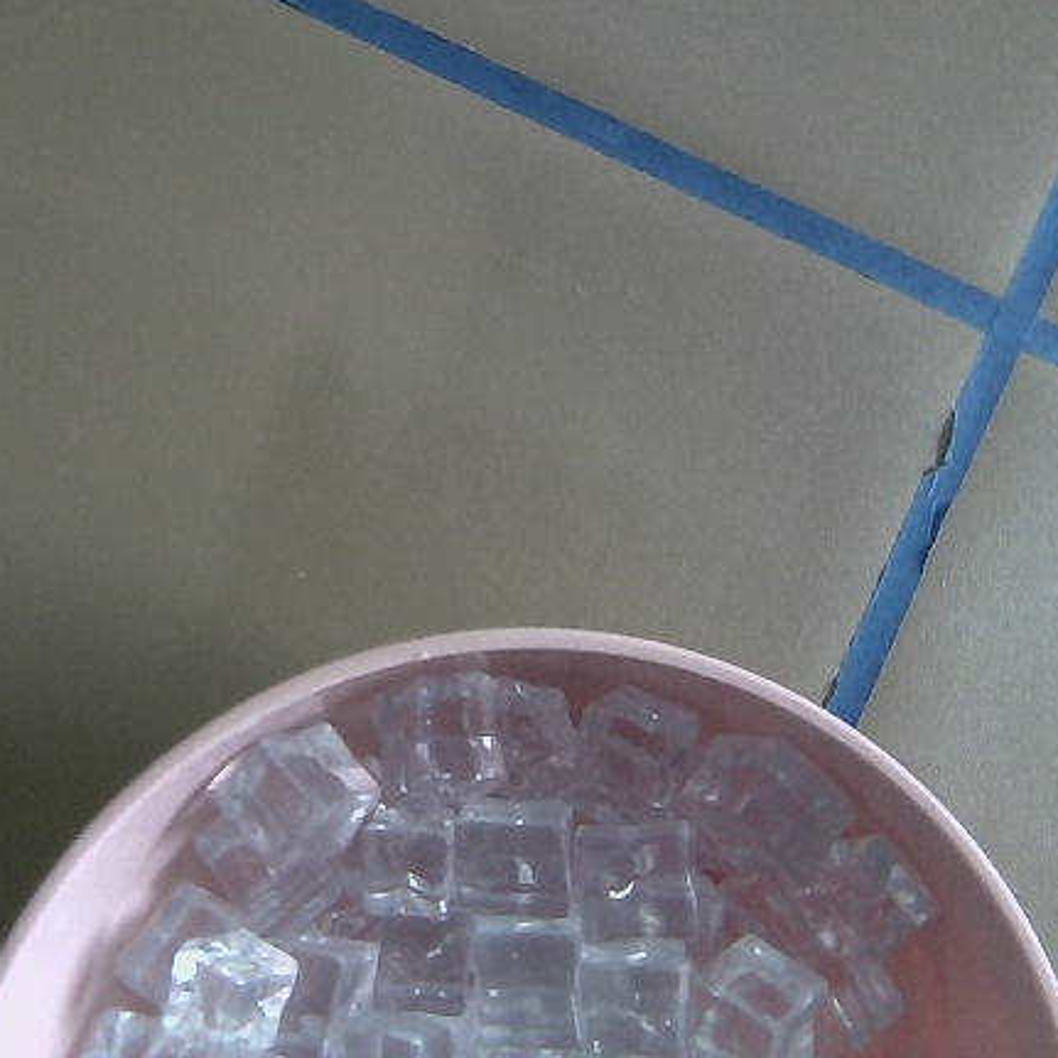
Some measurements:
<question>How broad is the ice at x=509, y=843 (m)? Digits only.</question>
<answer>0.02</answer>
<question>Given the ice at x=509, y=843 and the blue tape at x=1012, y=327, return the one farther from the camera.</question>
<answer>blue tape</answer>
